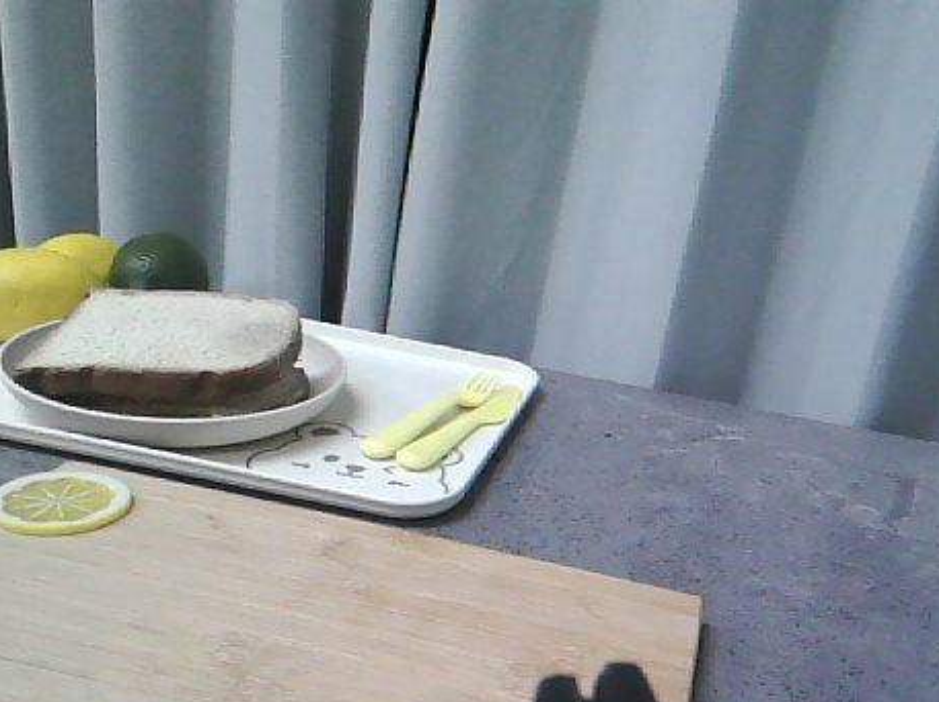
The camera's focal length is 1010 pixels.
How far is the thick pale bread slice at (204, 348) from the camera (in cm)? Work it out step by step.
Physical span ≈ 14.1 cm
Edges: (43, 340), (296, 353)
Span in the image = sqrt((296 - 43)^2 + (353 - 340)^2) = 253 px
Depth = focal length * physical span / span in the image = 1010 * 14.1 / 253 = 56.3 cm
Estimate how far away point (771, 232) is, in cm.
77.4
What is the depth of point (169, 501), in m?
0.49
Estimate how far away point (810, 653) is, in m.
0.48
